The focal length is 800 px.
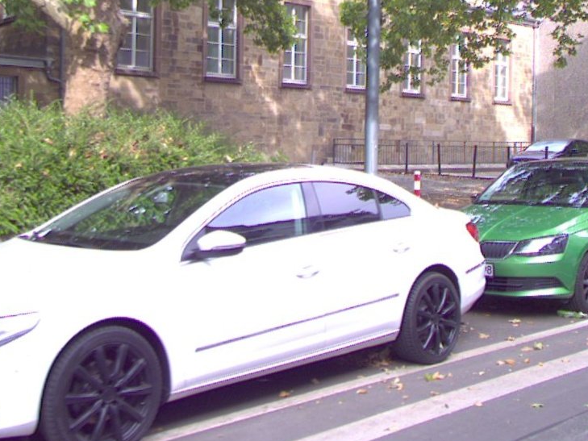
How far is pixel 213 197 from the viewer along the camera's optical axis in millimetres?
4692

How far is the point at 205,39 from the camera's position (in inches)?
1089

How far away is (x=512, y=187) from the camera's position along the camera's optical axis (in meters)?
8.73

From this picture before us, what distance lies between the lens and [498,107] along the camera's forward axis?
132 ft

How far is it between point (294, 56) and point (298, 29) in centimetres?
111

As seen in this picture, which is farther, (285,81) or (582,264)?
(285,81)

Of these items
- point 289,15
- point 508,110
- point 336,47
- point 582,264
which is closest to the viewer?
point 582,264

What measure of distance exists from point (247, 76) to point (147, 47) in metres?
4.23

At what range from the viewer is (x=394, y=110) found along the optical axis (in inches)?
1371

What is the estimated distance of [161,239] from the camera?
170 inches

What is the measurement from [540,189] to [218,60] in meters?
20.2

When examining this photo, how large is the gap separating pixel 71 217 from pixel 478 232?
10.4 ft

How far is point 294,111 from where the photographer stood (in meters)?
30.8

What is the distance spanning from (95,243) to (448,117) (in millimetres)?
34335

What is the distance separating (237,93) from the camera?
94.9ft

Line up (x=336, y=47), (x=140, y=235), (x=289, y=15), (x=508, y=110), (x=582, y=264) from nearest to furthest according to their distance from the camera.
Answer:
(x=140, y=235) < (x=582, y=264) < (x=289, y=15) < (x=336, y=47) < (x=508, y=110)

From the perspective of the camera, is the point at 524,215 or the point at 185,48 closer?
the point at 524,215

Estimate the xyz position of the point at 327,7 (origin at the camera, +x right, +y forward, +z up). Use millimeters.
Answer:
(1349, 31673, 8250)

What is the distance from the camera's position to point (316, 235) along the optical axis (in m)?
5.08

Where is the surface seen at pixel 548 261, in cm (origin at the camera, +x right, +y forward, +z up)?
(230, 745, -35)

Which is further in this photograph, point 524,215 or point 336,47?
point 336,47

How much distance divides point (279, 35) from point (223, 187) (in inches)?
845

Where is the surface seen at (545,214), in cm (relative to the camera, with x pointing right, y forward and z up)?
(238, 776, 7)
